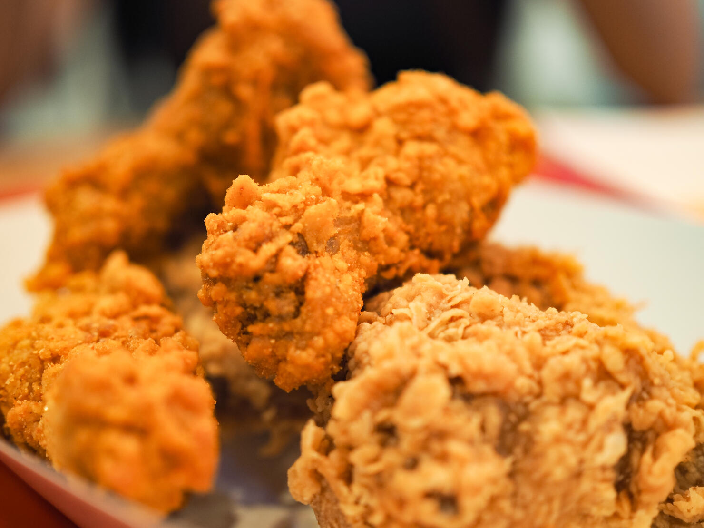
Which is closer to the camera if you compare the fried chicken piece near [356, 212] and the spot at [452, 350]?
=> The spot at [452, 350]
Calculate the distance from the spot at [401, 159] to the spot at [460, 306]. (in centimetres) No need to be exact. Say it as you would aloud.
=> Four centimetres
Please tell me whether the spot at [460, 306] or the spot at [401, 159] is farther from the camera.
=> The spot at [401, 159]
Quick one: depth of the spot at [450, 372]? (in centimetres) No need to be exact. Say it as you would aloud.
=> Sixteen centimetres
